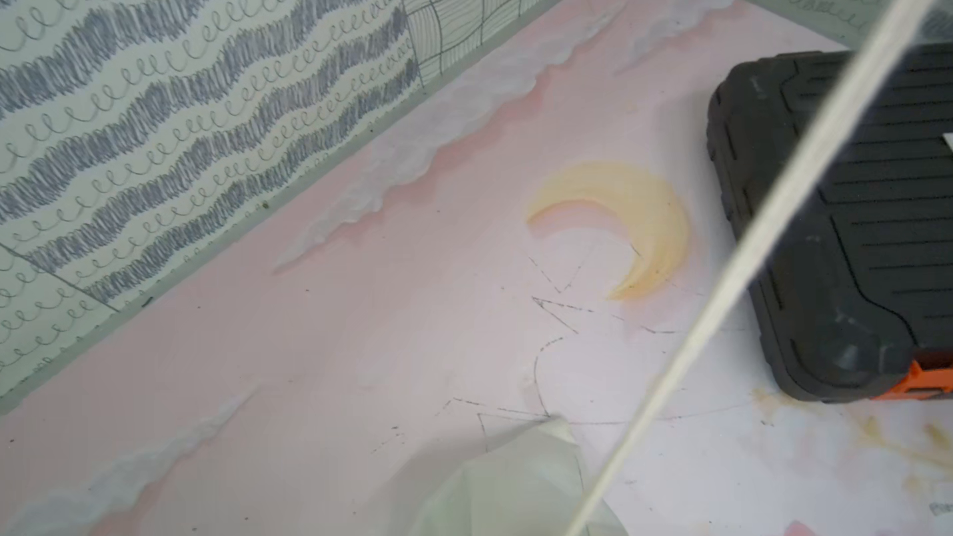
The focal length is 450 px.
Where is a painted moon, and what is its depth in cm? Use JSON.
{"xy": [613, 185], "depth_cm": 44.8}
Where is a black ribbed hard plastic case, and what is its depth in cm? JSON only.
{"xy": [942, 282], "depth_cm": 28.8}
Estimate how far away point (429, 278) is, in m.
0.425
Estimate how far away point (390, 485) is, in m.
0.350
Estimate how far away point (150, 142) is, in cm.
39.3
